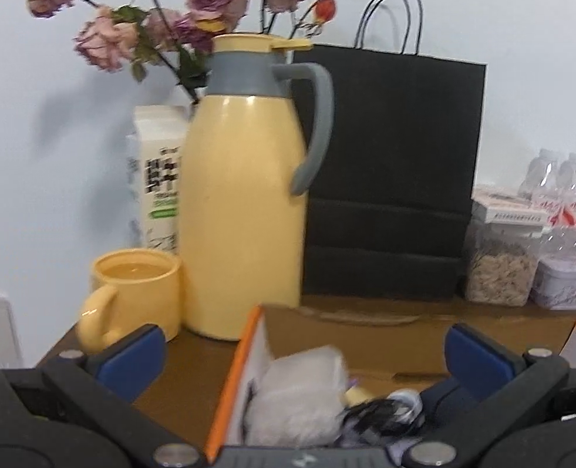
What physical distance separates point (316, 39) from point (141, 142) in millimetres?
303

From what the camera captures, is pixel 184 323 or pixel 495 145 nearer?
pixel 184 323

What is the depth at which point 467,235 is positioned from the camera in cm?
57.2

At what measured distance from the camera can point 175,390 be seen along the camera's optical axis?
36.4 cm

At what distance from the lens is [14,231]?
731 millimetres

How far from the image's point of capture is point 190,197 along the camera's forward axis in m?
0.429

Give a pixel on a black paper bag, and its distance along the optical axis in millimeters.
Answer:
[392, 174], 550 millimeters

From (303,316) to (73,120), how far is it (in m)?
0.541

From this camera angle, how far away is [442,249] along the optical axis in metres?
0.563

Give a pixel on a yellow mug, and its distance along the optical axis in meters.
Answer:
[137, 298], 0.404 meters

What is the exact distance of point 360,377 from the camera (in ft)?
1.296

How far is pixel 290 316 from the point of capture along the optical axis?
387 mm

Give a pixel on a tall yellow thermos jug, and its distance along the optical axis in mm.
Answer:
(245, 192), 415 mm

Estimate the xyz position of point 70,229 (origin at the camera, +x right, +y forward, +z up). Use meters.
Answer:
(-0.390, 0.720, 0.006)

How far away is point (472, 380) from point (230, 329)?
35.7 cm

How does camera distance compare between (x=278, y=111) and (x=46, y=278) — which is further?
(x=46, y=278)

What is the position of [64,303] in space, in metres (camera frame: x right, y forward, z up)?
(-0.431, 0.763, -0.136)

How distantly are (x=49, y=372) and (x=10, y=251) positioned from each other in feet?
2.713

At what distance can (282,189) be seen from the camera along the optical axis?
1.390ft

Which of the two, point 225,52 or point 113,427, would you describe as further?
point 225,52
